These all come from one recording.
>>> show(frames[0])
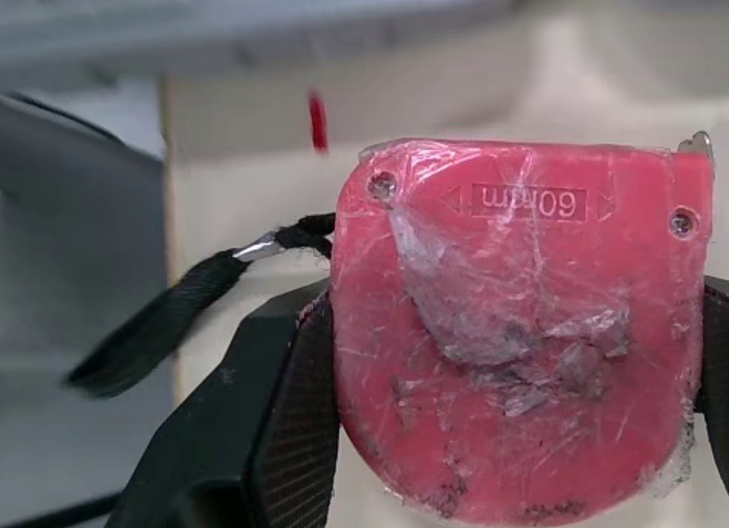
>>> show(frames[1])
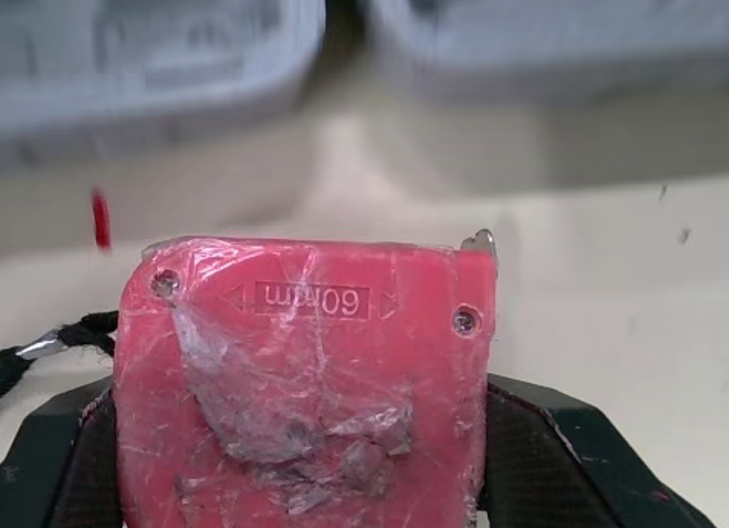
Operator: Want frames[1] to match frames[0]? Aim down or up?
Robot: down
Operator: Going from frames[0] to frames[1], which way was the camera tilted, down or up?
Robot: up
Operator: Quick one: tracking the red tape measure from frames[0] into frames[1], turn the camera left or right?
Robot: left
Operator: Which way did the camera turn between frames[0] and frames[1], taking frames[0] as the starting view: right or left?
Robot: right
